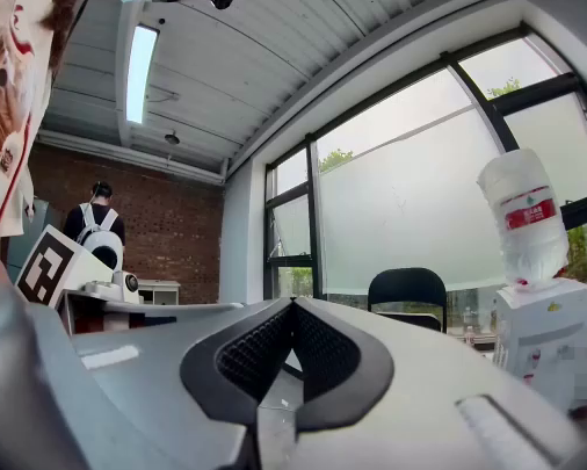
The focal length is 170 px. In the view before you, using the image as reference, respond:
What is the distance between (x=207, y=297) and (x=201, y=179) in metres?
1.996

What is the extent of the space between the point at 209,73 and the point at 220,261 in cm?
268.2

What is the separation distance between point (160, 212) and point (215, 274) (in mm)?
1347

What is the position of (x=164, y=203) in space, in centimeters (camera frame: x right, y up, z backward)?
(-206.7, 45.8, -240.3)

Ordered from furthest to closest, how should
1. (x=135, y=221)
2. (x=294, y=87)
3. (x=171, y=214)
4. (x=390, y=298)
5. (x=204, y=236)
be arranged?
(x=204, y=236) → (x=171, y=214) → (x=135, y=221) → (x=294, y=87) → (x=390, y=298)

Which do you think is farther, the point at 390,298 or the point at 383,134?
the point at 383,134

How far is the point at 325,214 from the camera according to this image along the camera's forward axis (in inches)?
67.95

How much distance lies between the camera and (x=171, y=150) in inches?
91.91

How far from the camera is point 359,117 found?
146.2 centimetres

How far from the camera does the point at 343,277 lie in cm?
150.7

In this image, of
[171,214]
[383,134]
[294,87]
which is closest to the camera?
[383,134]

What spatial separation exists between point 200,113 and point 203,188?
1.425m

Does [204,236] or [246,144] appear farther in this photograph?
[204,236]

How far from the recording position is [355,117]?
4.884 ft

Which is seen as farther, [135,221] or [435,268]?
[135,221]

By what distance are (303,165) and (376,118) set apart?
1.013 metres

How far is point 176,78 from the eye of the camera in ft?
3.909

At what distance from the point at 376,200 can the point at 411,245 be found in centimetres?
44.7

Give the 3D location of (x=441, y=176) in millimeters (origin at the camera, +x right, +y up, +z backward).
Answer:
(1008, 369, -943)

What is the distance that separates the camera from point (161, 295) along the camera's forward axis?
1.895 meters

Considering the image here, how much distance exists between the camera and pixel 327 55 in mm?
1125

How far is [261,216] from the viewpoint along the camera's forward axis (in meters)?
2.371

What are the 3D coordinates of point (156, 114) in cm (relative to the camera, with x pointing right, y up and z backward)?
(-177.5, 149.3, -158.1)
